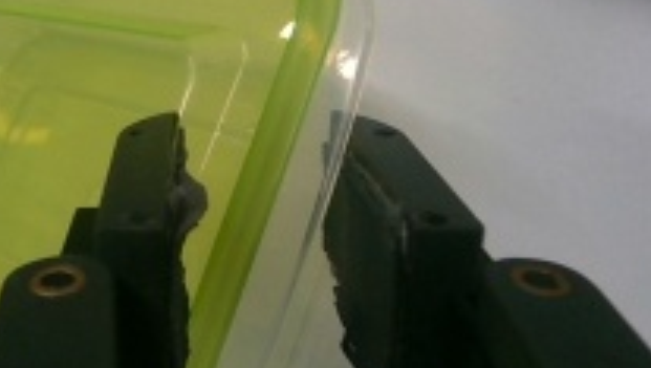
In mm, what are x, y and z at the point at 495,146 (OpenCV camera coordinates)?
(31, -7, 138)

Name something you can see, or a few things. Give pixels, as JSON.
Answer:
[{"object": "container", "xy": [4, 165]}]

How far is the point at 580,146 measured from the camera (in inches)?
5.21

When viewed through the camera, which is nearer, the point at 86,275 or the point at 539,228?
the point at 86,275

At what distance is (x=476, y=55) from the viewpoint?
14.4 centimetres

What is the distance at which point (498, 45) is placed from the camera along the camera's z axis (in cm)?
14.3

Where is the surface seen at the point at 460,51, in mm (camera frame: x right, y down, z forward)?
(27, -27, 146)

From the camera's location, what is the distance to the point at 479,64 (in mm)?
143

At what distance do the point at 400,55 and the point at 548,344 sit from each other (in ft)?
0.308

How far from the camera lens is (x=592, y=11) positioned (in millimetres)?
137

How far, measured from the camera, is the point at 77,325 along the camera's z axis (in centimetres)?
6.2

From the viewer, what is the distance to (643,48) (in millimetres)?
132

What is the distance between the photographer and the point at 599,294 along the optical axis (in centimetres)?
7.5

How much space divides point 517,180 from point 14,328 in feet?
0.324

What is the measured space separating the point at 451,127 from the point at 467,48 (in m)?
0.017

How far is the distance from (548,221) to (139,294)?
0.083 metres

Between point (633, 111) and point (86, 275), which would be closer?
point (86, 275)
